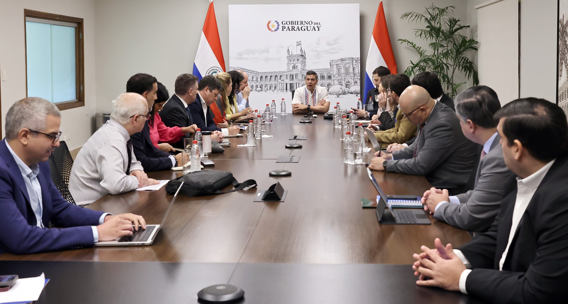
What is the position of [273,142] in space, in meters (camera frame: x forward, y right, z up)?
(4.76, -0.10, 0.09)

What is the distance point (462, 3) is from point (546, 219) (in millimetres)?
7875

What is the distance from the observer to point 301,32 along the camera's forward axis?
27.7ft

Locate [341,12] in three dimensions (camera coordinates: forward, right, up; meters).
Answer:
(8.34, 0.95, 2.31)

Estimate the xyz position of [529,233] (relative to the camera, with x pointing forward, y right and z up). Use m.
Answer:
(1.48, 0.72, -0.24)

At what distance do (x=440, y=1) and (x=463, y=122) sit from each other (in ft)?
21.9

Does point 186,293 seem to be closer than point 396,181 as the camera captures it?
Yes

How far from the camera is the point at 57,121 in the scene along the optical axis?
2039mm

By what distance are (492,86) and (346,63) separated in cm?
246

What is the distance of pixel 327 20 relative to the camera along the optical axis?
836 cm

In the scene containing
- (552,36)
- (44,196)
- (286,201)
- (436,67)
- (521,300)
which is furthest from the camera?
(436,67)

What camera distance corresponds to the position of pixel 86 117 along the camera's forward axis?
338 inches

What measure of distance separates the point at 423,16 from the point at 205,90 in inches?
178

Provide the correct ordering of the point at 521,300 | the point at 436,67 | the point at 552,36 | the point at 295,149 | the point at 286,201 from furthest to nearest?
the point at 436,67 > the point at 552,36 > the point at 295,149 > the point at 286,201 > the point at 521,300

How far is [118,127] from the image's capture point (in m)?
3.02

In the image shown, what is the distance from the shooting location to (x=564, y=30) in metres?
4.75

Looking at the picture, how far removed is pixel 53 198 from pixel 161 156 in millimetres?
1710

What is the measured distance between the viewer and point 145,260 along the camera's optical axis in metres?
1.78

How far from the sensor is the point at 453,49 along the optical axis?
8.26m

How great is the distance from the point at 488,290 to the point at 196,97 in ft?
14.5

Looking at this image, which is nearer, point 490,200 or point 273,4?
point 490,200

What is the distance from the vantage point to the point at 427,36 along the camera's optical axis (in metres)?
8.36

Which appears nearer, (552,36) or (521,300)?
(521,300)
